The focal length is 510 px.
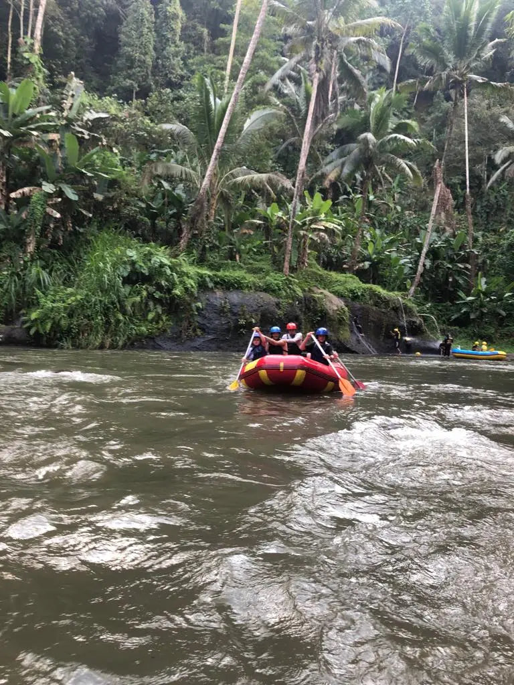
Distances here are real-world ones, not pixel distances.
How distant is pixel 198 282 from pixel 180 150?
6.95 meters

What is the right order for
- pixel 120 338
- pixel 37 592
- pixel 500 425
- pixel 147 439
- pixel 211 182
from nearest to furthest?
pixel 37 592 → pixel 147 439 → pixel 500 425 → pixel 120 338 → pixel 211 182

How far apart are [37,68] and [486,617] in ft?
67.9

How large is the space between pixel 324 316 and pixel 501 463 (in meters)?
13.0

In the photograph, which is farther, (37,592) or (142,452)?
(142,452)

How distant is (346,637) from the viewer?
203 centimetres

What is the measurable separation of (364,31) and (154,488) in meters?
19.8

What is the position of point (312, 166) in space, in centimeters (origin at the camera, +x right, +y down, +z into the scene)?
(310, -987, 2856)

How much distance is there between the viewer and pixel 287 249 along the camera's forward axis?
17594 millimetres

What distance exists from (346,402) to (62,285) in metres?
9.75

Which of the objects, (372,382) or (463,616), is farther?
(372,382)

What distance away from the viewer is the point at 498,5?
66.3 feet

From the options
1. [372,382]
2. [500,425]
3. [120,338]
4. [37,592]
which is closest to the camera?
[37,592]

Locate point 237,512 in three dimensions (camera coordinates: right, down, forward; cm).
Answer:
(-12, 105, 316)

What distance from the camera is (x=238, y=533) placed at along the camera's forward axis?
287cm

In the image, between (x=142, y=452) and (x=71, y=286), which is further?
(x=71, y=286)

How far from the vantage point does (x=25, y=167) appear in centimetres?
1475

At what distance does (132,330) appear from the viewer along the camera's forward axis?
1402 centimetres

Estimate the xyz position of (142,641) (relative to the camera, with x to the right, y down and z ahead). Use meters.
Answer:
(-0.43, 1.13, 1.92)

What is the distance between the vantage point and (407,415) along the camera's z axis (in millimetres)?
6488

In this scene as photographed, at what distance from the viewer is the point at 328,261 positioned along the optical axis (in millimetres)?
22406

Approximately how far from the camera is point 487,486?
3.82 m

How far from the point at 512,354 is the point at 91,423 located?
19.0 metres
